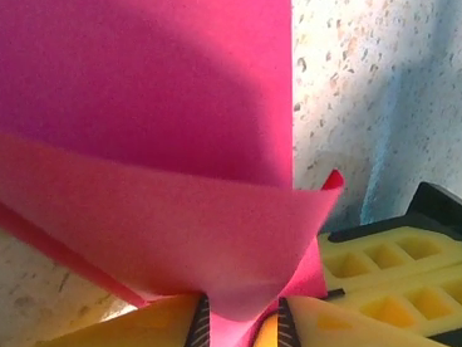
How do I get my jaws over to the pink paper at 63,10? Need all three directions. 2.4cm left, 5.9cm up and 0.3cm back.
